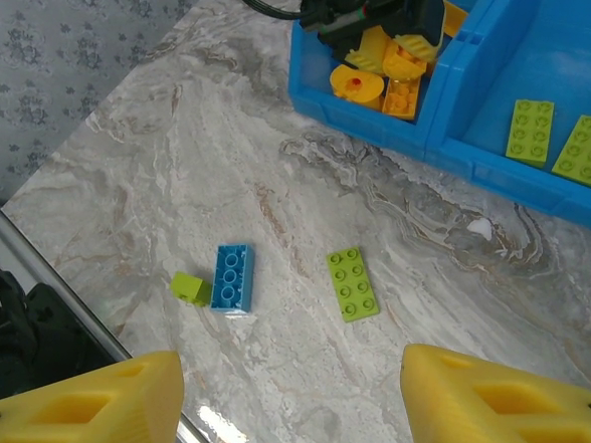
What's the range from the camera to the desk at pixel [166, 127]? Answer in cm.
50.6 centimetres
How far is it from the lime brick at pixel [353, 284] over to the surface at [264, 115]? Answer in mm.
238 millimetres
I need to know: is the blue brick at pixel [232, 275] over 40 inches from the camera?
No
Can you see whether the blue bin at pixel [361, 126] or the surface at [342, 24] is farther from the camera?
The blue bin at pixel [361, 126]
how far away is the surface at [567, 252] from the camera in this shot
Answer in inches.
12.8 inches
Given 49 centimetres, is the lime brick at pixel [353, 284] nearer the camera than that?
Yes
